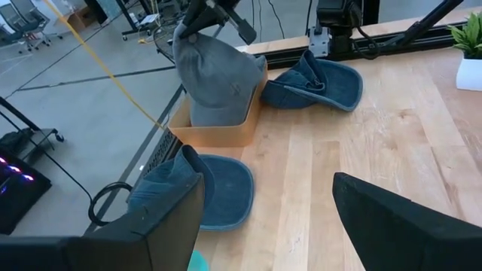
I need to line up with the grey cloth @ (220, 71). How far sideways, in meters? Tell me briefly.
Probably 0.058 metres left.
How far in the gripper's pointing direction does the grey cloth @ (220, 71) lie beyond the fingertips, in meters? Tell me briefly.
0.417 metres forward.
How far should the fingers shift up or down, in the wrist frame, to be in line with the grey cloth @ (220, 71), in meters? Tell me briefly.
I'd say 0.012 metres up.
